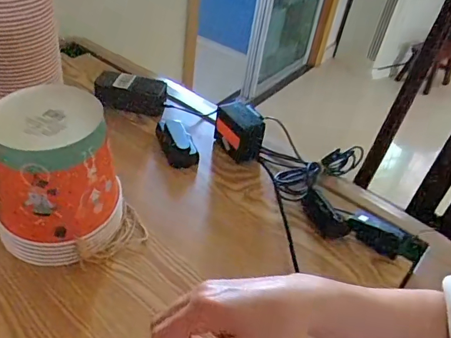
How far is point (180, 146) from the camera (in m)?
0.69
